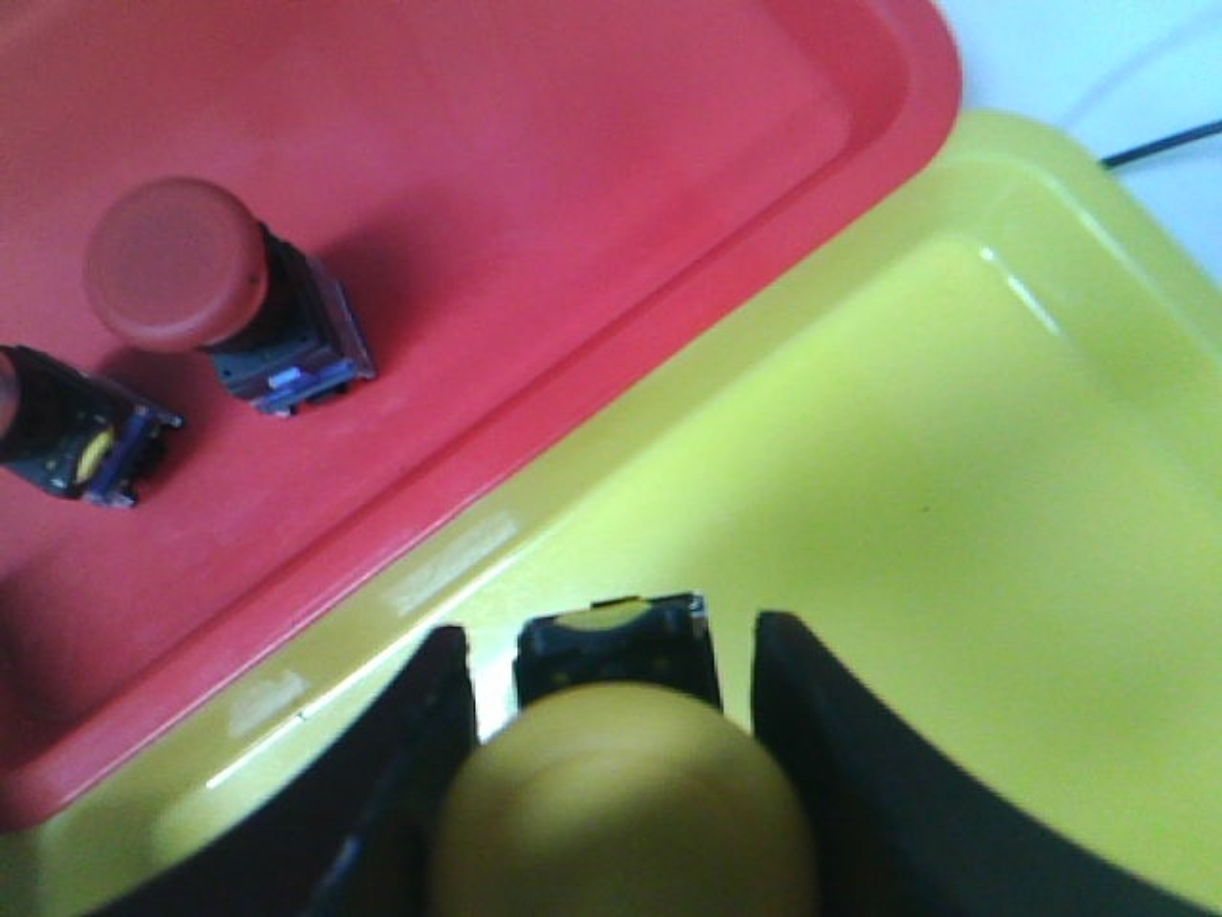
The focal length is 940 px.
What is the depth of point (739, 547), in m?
0.26
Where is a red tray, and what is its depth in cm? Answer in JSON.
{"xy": [541, 190], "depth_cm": 27.9}
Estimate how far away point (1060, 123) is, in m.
0.27
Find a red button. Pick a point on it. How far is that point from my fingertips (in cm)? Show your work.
Where the fingertips would meet: at (628, 694), depth: about 11.7 cm
Red button: at (176, 266), depth: about 20.1 cm
Forward = object depth - fingertip depth = 20.1 - 11.7 = 8.4 cm
Right of the fingertips: about -9.4 cm
Down from the fingertips: about -6.8 cm
Distance = sqrt(forward^2 + right^2 + down^2) = sqrt(8.4^2 + (-9.4)^2 + (-6.8)^2) = 14.3 cm
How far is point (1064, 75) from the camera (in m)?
0.28
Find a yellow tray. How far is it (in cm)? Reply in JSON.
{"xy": [940, 449], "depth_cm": 25.6}
